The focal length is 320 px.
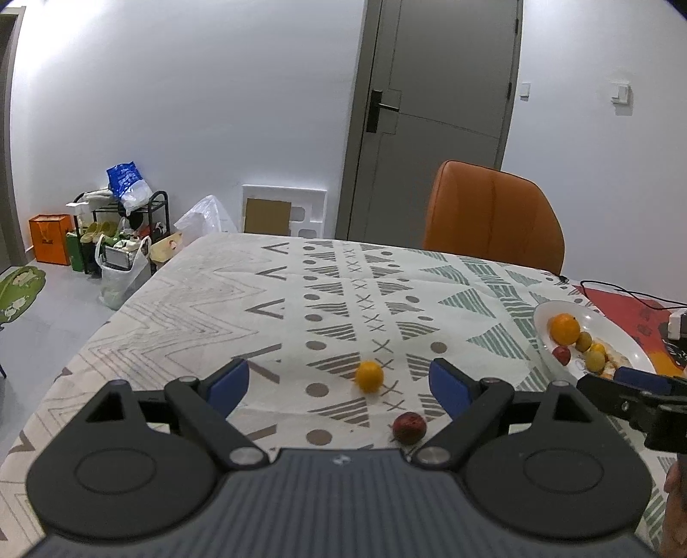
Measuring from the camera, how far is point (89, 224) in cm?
154.3

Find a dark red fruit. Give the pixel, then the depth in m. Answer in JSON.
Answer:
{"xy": [409, 427], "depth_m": 0.210}

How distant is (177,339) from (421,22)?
181.0cm

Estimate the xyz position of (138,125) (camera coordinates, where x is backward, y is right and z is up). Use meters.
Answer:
(-1.392, -1.166, 0.925)

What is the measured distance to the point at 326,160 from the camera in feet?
5.21

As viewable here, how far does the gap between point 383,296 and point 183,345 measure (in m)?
0.24

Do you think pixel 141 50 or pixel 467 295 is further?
pixel 141 50

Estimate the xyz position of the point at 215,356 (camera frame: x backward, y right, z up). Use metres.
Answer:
(-0.264, -0.111, -0.061)

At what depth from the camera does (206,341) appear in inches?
10.95

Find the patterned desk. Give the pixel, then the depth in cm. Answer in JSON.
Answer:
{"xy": [215, 309], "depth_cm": 32.7}

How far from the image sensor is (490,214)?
79.6cm

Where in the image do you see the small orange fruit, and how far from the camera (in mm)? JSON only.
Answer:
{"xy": [369, 377], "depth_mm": 255}

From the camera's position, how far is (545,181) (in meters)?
1.21

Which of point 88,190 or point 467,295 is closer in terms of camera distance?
point 467,295

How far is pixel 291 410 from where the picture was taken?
233 mm

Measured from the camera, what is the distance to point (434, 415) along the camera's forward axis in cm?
24.2

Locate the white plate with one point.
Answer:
[618, 339]

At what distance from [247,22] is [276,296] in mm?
1653

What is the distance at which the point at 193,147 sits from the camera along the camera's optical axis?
1499mm

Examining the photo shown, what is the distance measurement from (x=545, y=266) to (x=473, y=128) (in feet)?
3.58

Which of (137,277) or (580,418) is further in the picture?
(137,277)
